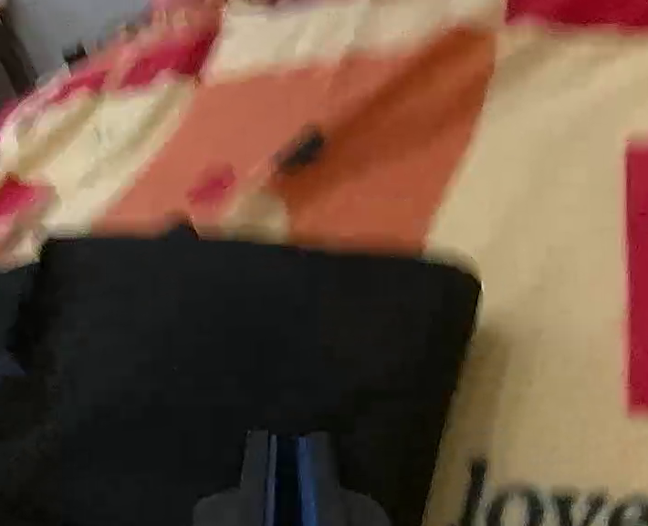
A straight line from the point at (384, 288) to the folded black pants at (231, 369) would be 5.2 cm long.
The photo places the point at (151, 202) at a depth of 34.7 cm.
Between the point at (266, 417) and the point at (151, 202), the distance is 23.4 cm.
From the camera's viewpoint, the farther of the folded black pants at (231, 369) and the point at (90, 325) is the point at (90, 325).
